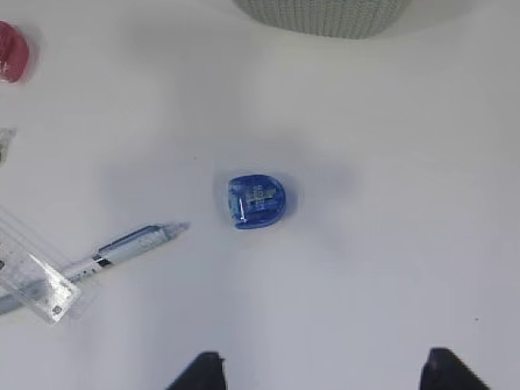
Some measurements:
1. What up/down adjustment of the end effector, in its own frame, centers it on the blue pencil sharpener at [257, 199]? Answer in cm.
6 cm down.
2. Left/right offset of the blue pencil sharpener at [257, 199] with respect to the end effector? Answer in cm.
4 cm to the left.
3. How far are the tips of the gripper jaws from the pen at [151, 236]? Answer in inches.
12 in.
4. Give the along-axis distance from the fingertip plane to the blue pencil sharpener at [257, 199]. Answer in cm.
28 cm.
